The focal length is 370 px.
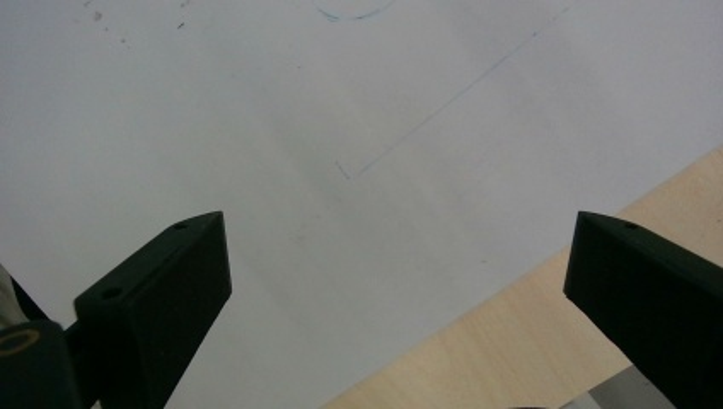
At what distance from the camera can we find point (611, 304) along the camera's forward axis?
8.1 cm

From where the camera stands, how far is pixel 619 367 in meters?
0.305

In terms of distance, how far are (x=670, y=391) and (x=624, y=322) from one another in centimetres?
1.4

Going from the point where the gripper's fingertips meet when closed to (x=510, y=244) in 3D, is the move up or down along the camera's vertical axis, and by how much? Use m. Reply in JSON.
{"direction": "down", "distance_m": 0.026}

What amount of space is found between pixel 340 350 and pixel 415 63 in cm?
24.1

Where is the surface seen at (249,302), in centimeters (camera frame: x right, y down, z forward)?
(-9.4, 8.3, 31.2)

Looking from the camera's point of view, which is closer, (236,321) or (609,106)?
(609,106)

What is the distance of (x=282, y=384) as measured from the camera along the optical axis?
0.322 m

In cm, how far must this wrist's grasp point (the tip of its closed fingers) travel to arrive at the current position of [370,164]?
18.3

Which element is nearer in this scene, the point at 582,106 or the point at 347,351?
the point at 582,106

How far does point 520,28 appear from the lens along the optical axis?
27.3cm

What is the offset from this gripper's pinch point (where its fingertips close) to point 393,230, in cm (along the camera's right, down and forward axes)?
(1.7, 1.5, 18.7)

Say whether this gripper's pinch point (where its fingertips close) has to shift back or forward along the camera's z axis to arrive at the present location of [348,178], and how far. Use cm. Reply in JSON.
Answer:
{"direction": "forward", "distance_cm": 18.2}

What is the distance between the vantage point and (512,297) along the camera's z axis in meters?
0.303

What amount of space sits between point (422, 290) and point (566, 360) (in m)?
0.135

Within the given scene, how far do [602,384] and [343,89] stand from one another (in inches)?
13.05

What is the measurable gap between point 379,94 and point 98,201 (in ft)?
0.798

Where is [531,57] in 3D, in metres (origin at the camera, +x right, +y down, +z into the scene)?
(0.127, -0.110, 0.276)

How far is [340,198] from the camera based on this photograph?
0.973 ft

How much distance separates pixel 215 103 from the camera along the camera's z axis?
0.287 metres

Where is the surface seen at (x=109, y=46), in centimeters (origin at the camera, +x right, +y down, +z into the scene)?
(-19.2, -12.0, 28.1)

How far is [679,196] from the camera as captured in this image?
285 mm

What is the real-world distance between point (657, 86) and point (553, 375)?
24.3 centimetres

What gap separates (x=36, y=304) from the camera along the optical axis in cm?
31.2
